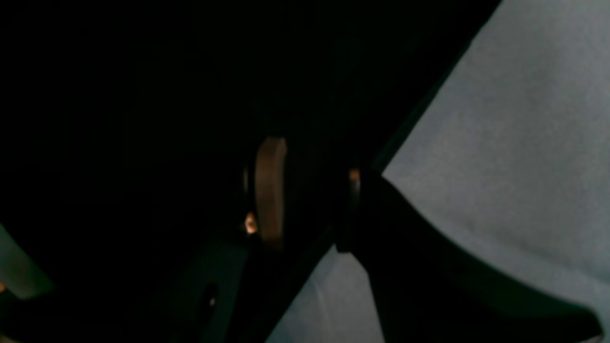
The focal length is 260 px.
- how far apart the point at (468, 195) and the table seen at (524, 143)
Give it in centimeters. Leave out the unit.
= 4.4
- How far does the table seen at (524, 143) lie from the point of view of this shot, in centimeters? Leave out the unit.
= 15.2
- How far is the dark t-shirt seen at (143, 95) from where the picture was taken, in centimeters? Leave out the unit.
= 14.0
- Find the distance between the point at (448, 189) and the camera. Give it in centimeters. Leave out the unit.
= 15.5
